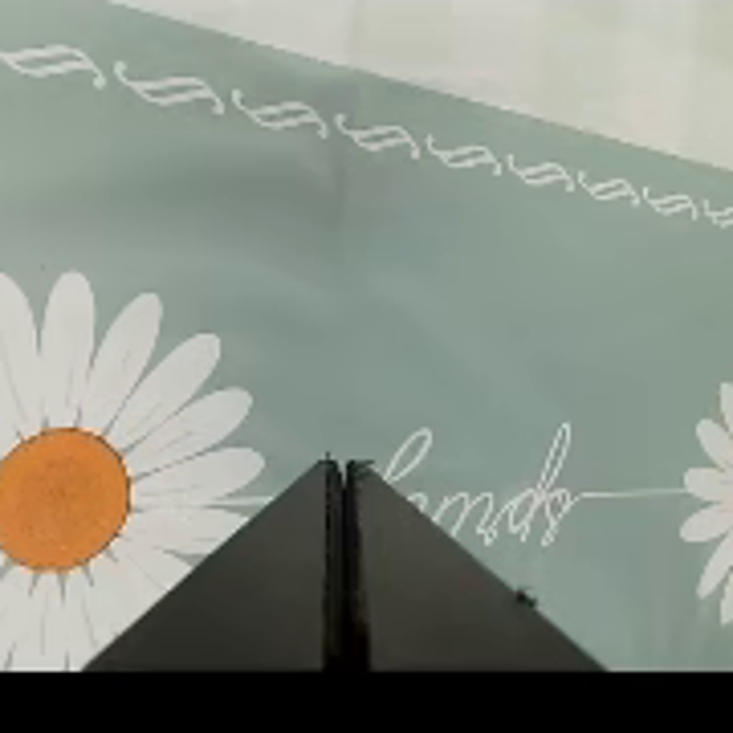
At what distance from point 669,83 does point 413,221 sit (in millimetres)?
134

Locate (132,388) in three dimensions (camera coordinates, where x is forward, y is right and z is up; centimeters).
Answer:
(26.6, -6.4, -0.6)

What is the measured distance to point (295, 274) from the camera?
0.956 feet

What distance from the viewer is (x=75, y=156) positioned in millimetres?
253

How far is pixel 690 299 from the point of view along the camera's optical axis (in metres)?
0.390

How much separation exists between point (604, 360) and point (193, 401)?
165 millimetres

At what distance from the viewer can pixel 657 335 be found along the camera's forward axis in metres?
0.382

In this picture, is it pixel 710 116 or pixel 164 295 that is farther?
pixel 710 116

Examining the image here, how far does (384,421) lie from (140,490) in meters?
0.083

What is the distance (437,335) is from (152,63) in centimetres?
12.4

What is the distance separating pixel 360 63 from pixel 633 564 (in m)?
0.217

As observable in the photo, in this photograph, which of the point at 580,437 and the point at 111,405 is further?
the point at 580,437

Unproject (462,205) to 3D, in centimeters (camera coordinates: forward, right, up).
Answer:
(32.4, 3.2, 5.3)

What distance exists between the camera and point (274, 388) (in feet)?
0.954

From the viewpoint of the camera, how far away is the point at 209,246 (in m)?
0.276

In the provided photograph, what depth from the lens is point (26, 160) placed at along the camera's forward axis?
24.6 cm

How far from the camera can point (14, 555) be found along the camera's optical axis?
252mm

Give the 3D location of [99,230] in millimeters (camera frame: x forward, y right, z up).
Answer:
(258, -71, 36)

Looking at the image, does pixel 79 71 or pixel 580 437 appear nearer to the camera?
pixel 79 71

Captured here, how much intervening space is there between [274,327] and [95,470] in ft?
0.216

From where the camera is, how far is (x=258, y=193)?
0.283 metres
